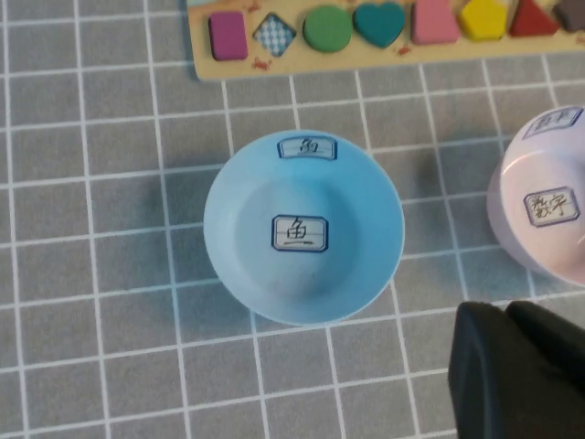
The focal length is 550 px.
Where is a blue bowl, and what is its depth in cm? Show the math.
Location: (303, 228)
Opposite edges: (204, 227), (403, 227)
Apparent size = 403 - 204 = 199 px
Actual size ~ 13.3 cm
Depth = focal length * actual size / apparent size = 550 * 13.3 / 199 = 36.8 cm
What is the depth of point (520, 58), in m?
0.447
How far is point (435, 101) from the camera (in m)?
0.431
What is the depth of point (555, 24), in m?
0.451
